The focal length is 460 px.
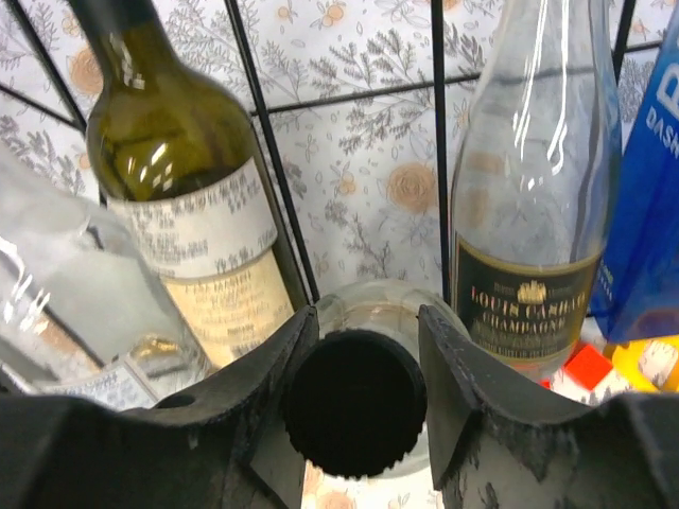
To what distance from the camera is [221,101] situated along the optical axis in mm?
198

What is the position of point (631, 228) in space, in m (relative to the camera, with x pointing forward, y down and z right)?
(0.254, -0.015, 0.169)

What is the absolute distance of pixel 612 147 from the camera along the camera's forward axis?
19.1cm

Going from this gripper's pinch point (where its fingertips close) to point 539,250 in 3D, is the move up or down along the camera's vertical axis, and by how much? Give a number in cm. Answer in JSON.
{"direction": "up", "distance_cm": 2.2}

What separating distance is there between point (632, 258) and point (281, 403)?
256mm

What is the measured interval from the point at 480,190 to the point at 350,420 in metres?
0.16

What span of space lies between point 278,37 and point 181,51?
8.1cm

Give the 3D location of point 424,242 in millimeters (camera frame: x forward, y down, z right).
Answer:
(356, -9, 67)

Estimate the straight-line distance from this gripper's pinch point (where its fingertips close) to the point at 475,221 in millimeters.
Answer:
106

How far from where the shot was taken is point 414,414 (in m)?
0.09

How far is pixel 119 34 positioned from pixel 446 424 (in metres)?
0.18

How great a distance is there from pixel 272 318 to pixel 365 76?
8.63 inches

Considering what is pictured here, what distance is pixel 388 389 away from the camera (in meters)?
0.09

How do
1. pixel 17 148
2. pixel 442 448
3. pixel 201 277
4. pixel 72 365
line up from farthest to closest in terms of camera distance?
1. pixel 17 148
2. pixel 72 365
3. pixel 201 277
4. pixel 442 448

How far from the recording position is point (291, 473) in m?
0.10

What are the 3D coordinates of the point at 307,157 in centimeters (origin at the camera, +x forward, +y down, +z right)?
(37.0, -7.7, -2.5)

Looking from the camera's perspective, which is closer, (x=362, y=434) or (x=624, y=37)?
(x=362, y=434)

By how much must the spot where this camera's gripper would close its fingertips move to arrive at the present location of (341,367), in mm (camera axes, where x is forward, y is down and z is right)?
(-55, 3, -9)

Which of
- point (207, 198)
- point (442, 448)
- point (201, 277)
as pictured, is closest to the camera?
point (442, 448)

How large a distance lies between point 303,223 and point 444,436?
288 millimetres

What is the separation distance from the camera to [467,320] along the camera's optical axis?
0.27 m

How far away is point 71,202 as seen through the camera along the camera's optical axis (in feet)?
0.77

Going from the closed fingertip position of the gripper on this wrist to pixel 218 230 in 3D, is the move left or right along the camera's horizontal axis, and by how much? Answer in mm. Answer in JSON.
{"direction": "left", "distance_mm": 63}

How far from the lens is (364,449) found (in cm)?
9.2

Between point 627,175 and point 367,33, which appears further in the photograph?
point 367,33

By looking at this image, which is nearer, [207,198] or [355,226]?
[207,198]

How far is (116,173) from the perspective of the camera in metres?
0.20
